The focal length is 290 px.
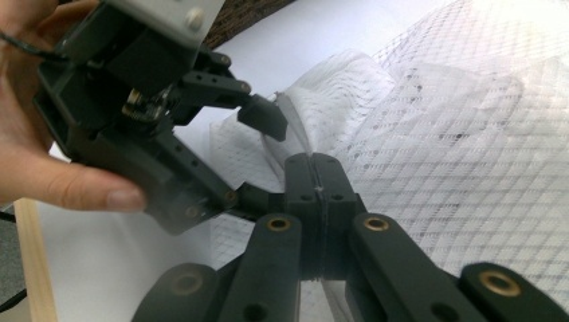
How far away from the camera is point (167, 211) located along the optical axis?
0.430 ft

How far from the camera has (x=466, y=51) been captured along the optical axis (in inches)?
8.59

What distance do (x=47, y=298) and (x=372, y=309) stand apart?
0.794 ft

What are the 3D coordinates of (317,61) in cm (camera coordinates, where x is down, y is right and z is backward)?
(-9.7, 3.3, -28.0)

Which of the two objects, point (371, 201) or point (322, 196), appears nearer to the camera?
point (322, 196)

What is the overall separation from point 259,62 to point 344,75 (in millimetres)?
118

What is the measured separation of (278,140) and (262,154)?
28 millimetres

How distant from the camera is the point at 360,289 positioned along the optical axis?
0.07 metres

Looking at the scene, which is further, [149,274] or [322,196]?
[149,274]

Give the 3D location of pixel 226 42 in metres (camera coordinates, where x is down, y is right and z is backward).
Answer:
(-0.133, -0.064, -0.324)

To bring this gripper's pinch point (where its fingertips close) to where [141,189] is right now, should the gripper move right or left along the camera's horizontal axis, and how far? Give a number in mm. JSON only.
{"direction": "left", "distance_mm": 71}

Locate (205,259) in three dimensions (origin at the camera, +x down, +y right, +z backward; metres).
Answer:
(0.066, -0.052, -0.195)

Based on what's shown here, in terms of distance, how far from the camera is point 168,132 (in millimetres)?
141

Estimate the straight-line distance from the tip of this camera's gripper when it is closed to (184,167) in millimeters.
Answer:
61

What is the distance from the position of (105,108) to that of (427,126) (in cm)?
17.9

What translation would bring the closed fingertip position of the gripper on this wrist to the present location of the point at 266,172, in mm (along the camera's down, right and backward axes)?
(0, -22, -108)

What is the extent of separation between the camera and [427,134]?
0.18m

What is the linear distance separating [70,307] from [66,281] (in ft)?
0.07

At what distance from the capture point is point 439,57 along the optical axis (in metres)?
0.22

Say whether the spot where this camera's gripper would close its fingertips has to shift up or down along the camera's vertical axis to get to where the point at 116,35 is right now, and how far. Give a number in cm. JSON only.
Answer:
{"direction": "up", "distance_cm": 5.5}

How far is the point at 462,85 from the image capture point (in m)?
0.20

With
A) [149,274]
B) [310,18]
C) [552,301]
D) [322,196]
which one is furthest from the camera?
[310,18]

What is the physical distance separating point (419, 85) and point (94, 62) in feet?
0.64

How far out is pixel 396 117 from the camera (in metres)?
0.19

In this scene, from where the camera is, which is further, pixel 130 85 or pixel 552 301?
pixel 130 85

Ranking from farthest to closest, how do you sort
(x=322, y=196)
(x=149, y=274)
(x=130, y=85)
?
(x=149, y=274) → (x=130, y=85) → (x=322, y=196)

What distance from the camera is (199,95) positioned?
0.578ft
